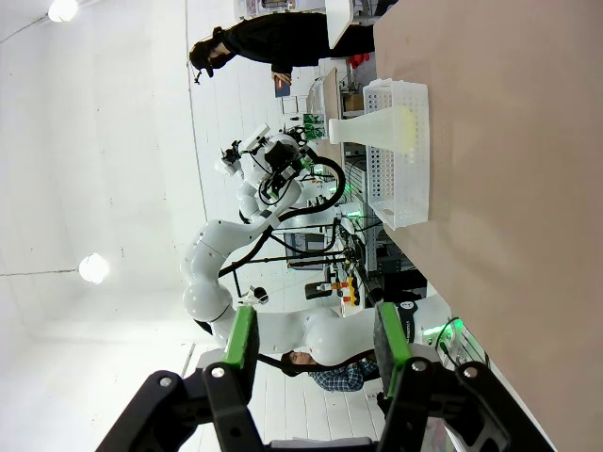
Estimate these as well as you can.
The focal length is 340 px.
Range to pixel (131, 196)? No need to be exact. Around 4.0 m
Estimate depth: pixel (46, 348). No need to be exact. Around 3.4 m
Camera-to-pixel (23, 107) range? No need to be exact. Around 3.2 m
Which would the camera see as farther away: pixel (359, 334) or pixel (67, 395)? Pixel (67, 395)
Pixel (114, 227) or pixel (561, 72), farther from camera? Pixel (114, 227)
